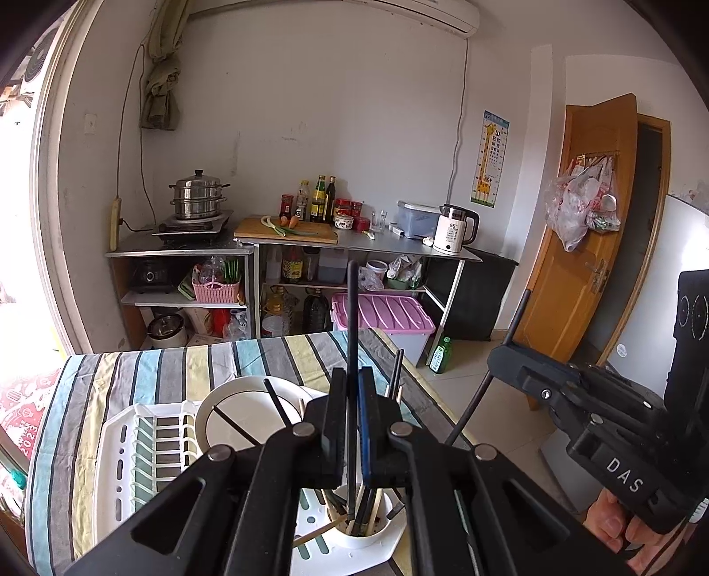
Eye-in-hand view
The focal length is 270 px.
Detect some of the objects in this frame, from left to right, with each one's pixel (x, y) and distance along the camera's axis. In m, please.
1. pink plastic basket: [215, 292]; 1.099 m
2. white plastic bag: [236, 330]; 1.338 m
3. white plate: [245, 399]; 0.315 m
4. wooden cutting board: [252, 227]; 1.122 m
5. white plastic bag: [368, 281]; 1.562 m
6. pink lidded storage box: [403, 318]; 1.453 m
7. white plastic bag: [408, 268]; 1.612 m
8. green glass bottle: [441, 356]; 1.524 m
9. white electric kettle: [453, 222]; 1.200 m
10. giraffe height chart: [495, 129]; 1.394 m

